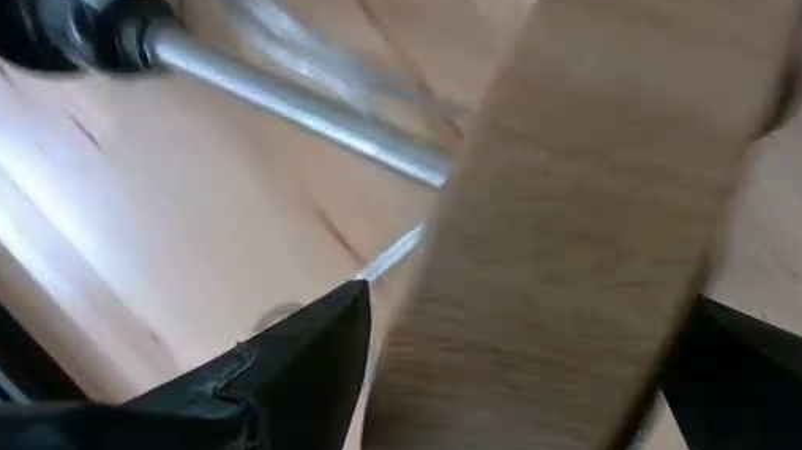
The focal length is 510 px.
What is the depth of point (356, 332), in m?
0.095
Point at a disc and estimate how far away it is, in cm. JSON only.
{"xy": [591, 212], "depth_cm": 6.8}
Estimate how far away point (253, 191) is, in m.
0.207
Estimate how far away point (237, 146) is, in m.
0.202
